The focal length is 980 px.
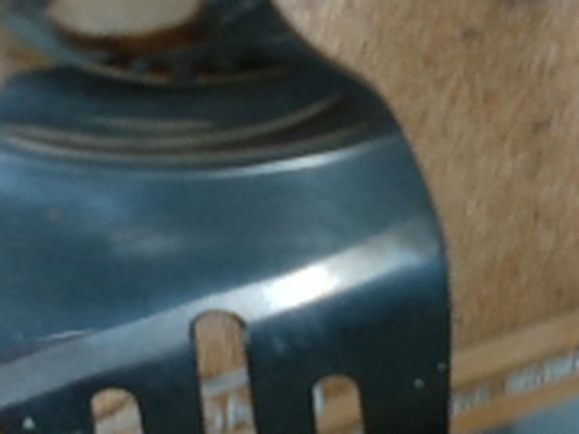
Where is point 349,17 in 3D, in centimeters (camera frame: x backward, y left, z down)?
(-20.3, -1.2, -4.1)

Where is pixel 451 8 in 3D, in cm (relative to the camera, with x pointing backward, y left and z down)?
(-20.1, -3.3, -4.3)

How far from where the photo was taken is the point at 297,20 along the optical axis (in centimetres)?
20.4

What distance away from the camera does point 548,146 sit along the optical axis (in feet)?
0.683

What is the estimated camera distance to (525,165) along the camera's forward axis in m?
0.210

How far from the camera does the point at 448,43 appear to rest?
203 millimetres

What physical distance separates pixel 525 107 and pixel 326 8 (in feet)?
0.154

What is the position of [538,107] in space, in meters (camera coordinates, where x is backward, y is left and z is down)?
(-0.206, -0.053, -0.023)

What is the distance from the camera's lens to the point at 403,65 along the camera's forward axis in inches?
8.08

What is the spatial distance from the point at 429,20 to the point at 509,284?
2.44 inches

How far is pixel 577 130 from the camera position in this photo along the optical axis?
0.677 ft

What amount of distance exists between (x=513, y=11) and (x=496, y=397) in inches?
3.30

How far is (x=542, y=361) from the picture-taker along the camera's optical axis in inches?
8.10

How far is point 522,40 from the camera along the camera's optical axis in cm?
20.1

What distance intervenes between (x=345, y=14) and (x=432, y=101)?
0.085ft

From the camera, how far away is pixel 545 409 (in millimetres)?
156
